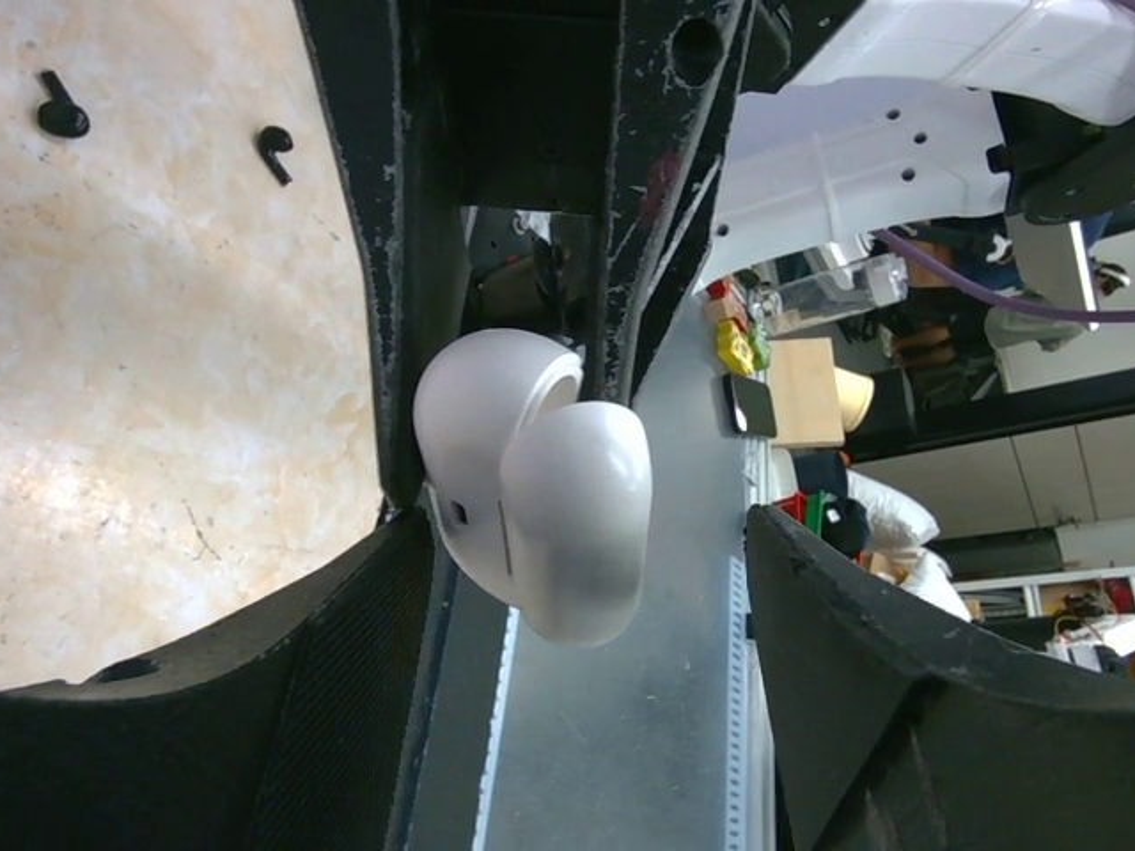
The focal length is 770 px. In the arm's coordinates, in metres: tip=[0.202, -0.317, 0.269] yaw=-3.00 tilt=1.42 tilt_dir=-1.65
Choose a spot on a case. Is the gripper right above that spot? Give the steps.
Case: at (534, 488)
Spot straight below the gripper: (36, 646)
Offset right in the image ≈ -0.033 m, ignoring height (the point only appears right of the landing spot because of the viewpoint)
Offset up in the image ≈ -0.005 m, ignoring height (the point only appears above the landing spot because of the viewpoint)
Image right, in the arm's axes = (cos(yaw), sin(yaw)) = (cos(-3.00), sin(-3.00)) = (-0.990, -0.141)
Image up, in the arm's axes = (-sin(yaw), cos(yaw)) = (0.141, -0.990)
Move = offset right × image right + offset up × image up = -0.033 × (-0.990, -0.141) + (-0.005) × (0.141, -0.990) = (0.032, 0.010) m
Goal = tip + move = (0.202, -0.317) + (0.032, 0.010) = (0.234, -0.307) m
Length of the move = √(0.032² + 0.010²) = 0.034 m
Lined up (within 0.02 m)? 0.034 ≥ 0.02, so no
